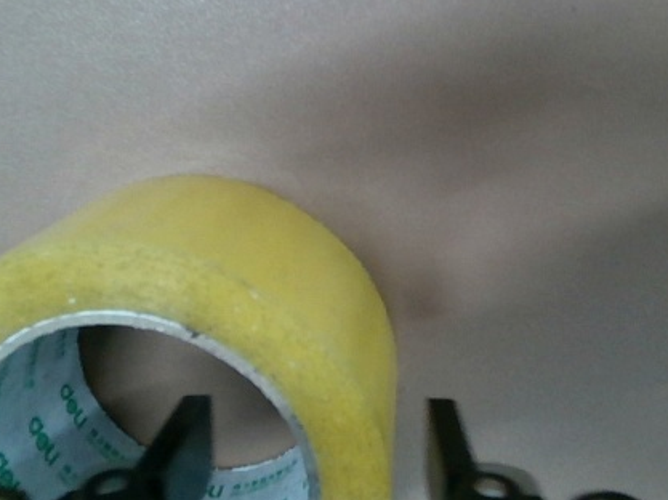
Which side of the fingers is the tape near (215,265) on, and how far over? left: 1.8 cm
The tape near (215,265) relative to the end effector axis, up/down, as seen from the wrist camera? up: 5.3 cm
